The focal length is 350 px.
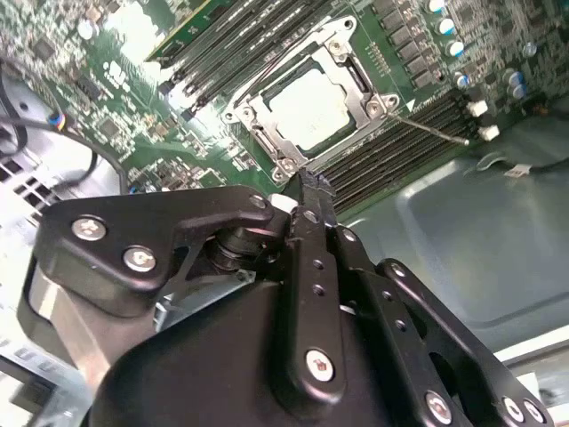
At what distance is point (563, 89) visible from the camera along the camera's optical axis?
0.22 m

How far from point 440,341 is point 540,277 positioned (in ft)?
0.32

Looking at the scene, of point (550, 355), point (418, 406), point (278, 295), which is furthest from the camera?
point (550, 355)

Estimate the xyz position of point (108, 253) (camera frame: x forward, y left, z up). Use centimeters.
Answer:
(6.7, 3.3, -0.8)

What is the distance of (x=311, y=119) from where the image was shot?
23.2cm

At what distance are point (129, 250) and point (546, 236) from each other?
192mm

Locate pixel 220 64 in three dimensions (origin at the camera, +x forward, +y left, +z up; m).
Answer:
(0.219, 0.039, 0.092)

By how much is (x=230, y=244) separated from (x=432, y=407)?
0.07m

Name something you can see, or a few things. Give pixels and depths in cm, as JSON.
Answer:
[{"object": "thin metal locking lever", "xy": [435, 131], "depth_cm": 23.8}, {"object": "cpu cover", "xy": [356, 75], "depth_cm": 21.9}]

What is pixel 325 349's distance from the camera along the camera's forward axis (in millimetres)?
66

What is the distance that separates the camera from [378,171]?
25.6 cm

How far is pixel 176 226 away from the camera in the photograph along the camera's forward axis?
84 millimetres

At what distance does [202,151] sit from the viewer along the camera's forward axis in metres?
0.25

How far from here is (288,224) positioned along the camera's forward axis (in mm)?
120

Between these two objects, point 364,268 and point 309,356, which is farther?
point 364,268

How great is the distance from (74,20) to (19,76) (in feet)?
0.19

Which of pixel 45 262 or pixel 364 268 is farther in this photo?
pixel 364 268

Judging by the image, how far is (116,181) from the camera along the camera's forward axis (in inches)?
11.18
